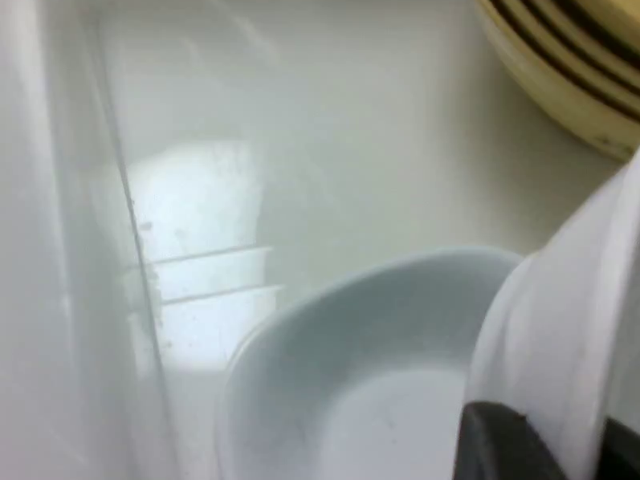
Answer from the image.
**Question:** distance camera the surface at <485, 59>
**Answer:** Roughly 14.8 inches

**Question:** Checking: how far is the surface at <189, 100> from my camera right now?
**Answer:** Roughly 13.6 inches

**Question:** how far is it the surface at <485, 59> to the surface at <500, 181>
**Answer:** Roughly 2.9 inches

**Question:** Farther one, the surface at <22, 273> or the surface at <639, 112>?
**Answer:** The surface at <639, 112>

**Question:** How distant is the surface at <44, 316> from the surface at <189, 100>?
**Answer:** Roughly 8.6 inches

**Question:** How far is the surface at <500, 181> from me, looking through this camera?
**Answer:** Roughly 13.4 inches

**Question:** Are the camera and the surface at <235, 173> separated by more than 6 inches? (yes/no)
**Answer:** Yes

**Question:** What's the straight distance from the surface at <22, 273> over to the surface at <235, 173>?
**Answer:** Roughly 7.3 inches

